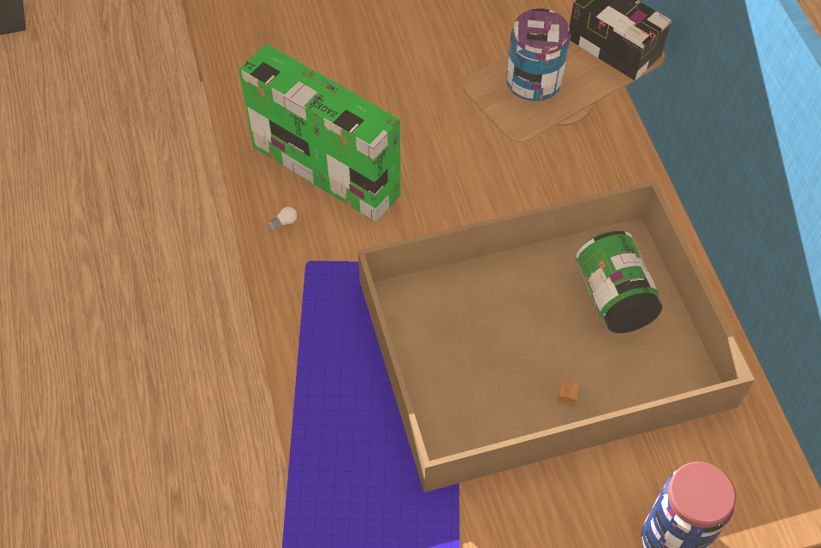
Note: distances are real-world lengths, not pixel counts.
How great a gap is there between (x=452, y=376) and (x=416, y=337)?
71mm

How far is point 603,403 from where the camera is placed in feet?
4.397

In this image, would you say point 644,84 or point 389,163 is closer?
point 389,163

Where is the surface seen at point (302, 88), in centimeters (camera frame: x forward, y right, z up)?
(140.1, -13.8, 23.6)

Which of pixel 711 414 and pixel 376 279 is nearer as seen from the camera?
pixel 711 414

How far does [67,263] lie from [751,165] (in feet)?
4.426

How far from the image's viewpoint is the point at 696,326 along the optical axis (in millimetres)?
1392

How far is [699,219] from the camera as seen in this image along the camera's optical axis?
1610 mm

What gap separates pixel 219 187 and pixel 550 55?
3.322ft

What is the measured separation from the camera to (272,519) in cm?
188.8

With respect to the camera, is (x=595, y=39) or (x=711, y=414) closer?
(x=711, y=414)

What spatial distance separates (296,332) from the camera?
1398mm

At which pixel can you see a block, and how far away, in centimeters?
(568, 393), 132.3 centimeters

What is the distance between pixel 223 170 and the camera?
153.5 centimetres

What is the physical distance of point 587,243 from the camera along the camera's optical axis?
138.4 centimetres

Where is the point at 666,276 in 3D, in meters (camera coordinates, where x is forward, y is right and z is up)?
(1.438, 0.336, -0.003)

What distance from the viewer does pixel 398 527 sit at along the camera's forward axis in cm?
125.9

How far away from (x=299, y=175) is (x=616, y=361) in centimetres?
50.5
